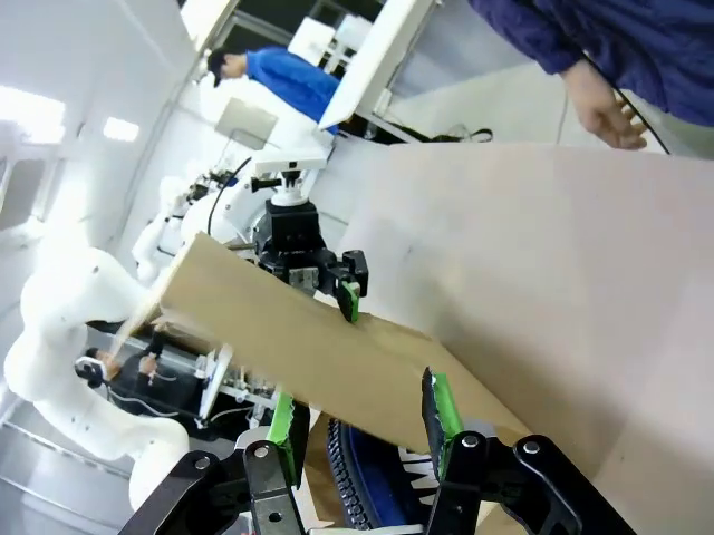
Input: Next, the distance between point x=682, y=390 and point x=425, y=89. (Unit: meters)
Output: 3.547 meters
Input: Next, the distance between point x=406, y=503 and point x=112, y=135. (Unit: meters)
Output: 4.351 meters
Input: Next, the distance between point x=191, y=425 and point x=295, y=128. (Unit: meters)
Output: 4.407 meters
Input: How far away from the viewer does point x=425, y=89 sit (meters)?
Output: 3.262 meters
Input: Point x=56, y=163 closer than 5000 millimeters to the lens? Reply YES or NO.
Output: YES
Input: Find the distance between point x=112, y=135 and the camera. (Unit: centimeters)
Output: 342.0 centimeters
